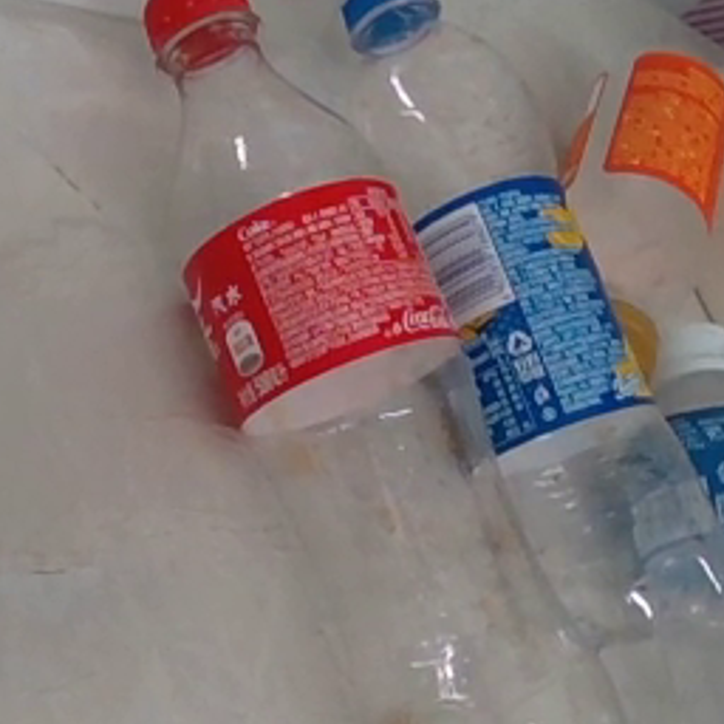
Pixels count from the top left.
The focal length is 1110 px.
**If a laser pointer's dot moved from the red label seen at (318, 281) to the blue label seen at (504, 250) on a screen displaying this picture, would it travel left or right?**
Right

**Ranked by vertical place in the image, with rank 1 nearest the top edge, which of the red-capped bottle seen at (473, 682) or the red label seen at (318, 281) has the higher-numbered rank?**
The red-capped bottle

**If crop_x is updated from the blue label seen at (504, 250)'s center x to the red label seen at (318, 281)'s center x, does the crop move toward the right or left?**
Left

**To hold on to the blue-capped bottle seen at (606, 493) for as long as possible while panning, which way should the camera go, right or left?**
Right

